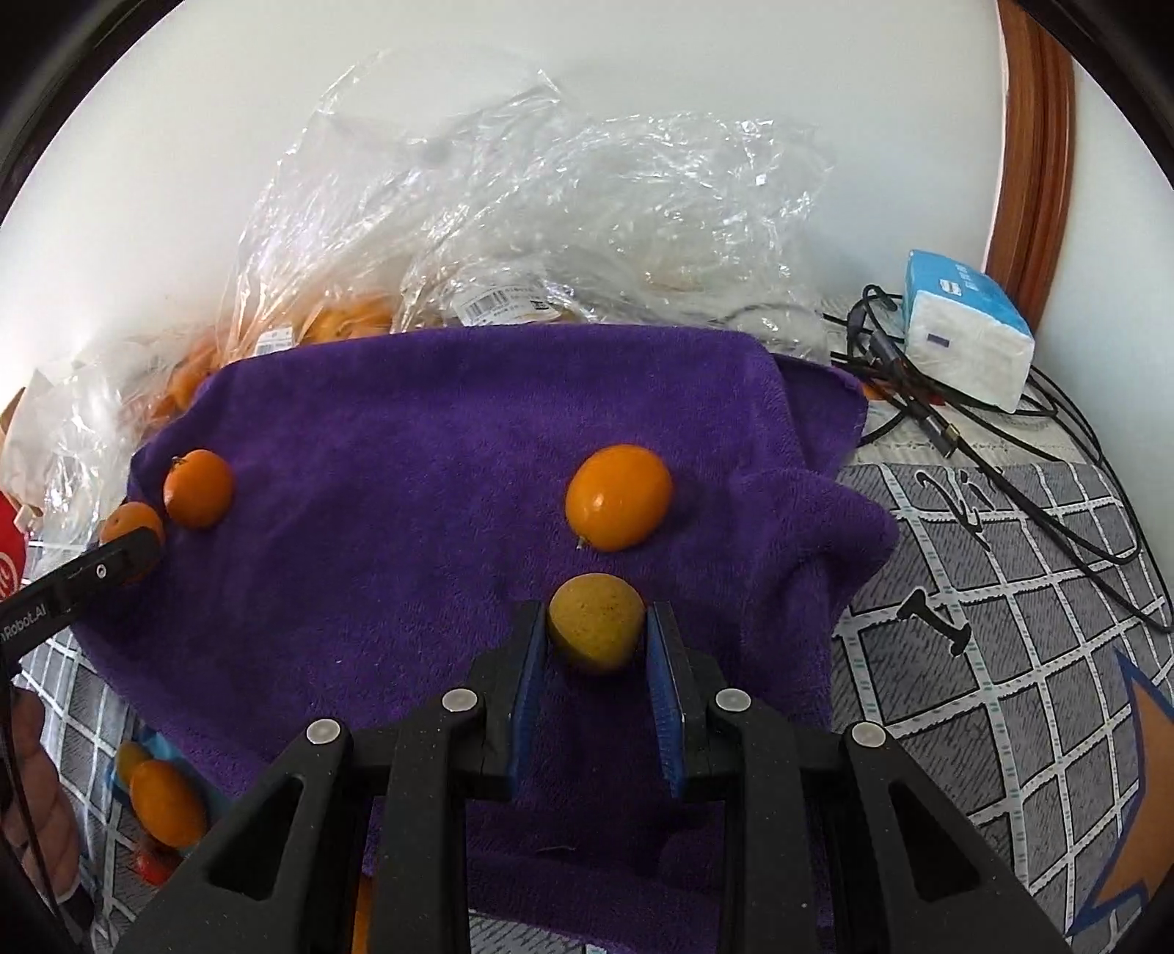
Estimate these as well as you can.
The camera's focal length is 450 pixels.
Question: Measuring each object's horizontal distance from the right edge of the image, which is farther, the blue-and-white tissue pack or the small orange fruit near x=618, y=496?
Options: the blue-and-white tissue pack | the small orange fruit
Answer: the small orange fruit

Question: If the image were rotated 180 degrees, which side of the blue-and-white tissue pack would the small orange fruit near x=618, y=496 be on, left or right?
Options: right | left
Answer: right

